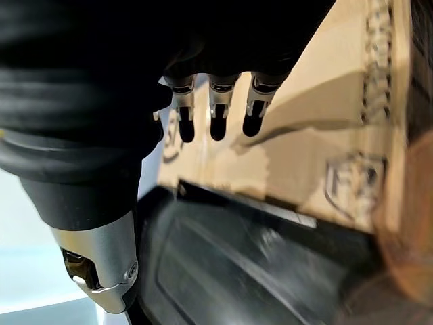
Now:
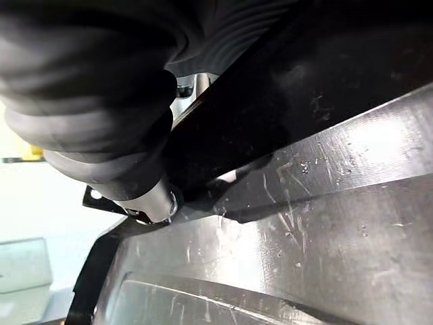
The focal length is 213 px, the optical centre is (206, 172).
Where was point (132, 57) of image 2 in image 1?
on the gripper
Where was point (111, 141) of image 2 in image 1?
on the gripper
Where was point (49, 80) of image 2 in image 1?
on the gripper
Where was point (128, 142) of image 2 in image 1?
on the gripper
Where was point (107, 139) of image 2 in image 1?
on the gripper
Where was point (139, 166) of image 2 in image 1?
on the gripper
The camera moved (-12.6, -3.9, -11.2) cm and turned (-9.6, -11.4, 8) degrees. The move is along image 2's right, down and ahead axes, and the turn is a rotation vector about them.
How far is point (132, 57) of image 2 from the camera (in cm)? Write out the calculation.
In image 1: it moves with the camera, so can't triangulate
Estimated depth ≈ 5.1 cm
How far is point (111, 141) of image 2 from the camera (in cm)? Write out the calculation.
In image 1: it moves with the camera, so can't triangulate
Estimated depth ≈ 6.3 cm
